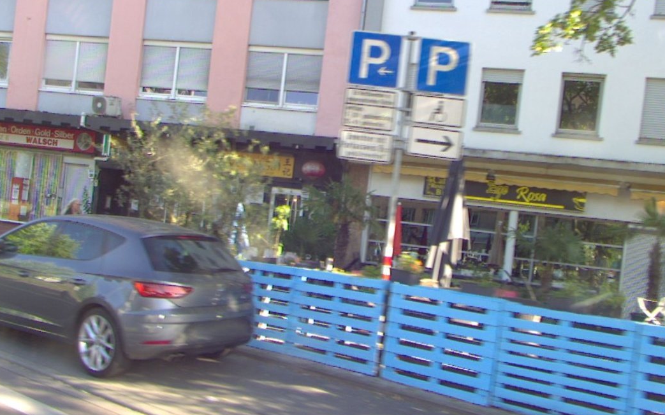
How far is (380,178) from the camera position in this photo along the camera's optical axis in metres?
16.8

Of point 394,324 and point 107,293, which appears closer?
point 107,293

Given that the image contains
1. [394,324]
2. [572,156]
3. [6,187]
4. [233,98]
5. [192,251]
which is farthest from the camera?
[6,187]

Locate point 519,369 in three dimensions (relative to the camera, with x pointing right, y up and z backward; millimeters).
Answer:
(1840, -1541, -6112)

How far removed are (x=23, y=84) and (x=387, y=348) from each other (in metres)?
16.8

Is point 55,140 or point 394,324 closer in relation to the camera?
point 394,324

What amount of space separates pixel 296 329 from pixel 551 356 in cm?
293

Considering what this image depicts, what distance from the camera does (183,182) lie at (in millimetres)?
8279

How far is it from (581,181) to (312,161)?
681 cm

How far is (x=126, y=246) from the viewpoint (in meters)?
5.98

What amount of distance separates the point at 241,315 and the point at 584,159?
35.2ft

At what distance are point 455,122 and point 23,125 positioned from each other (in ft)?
52.8

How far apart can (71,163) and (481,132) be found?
11.8 m

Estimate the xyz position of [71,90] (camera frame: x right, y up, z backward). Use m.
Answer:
(-7.83, 3.37, -19.10)

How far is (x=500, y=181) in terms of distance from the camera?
15.7 metres

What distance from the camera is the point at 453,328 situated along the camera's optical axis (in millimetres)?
6296

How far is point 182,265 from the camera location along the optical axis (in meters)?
5.92

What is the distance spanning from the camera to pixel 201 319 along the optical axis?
19.2ft

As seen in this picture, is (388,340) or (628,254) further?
(628,254)

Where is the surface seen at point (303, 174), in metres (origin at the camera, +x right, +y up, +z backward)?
(-0.81, 0.84, -17.22)

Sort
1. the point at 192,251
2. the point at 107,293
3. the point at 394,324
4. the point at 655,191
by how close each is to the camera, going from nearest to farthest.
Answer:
the point at 107,293 < the point at 192,251 < the point at 394,324 < the point at 655,191

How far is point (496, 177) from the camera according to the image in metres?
15.7

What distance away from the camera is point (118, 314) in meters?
5.59
